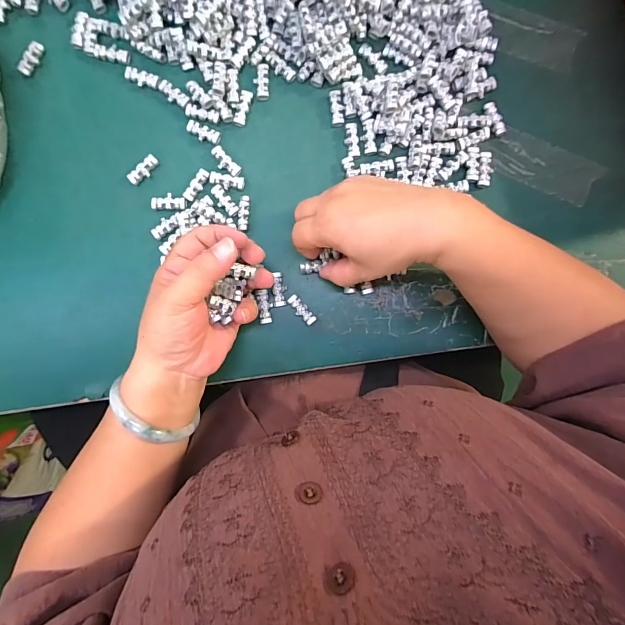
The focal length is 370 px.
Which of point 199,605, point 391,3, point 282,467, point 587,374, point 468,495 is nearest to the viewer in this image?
point 199,605

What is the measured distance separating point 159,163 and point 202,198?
0.052 m

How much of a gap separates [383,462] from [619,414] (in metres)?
0.144

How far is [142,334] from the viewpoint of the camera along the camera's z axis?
0.250m

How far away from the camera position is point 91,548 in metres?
0.250

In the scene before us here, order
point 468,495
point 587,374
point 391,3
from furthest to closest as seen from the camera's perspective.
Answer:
point 391,3
point 587,374
point 468,495

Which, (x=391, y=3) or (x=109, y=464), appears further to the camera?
(x=391, y=3)

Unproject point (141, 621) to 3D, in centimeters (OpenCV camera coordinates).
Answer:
(-8.1, 14.6, 17.4)

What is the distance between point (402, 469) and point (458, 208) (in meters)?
0.167

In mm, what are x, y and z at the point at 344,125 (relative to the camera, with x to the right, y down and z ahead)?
(29, -167, 333)

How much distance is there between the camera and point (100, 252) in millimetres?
322

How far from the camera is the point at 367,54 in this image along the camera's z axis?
0.333m

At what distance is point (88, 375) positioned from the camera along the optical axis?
319 millimetres

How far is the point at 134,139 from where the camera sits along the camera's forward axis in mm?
327

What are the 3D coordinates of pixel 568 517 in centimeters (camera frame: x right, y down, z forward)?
(11.8, 9.5, 17.6)

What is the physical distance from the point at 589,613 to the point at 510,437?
82mm

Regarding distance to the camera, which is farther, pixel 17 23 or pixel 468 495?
pixel 17 23

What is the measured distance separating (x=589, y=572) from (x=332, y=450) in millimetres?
126

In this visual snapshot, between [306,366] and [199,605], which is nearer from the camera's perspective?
[199,605]

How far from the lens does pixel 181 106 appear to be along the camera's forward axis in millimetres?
326

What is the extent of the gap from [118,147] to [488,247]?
1.046 ft

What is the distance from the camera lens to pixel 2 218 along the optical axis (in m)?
0.318

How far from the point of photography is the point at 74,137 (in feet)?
1.068
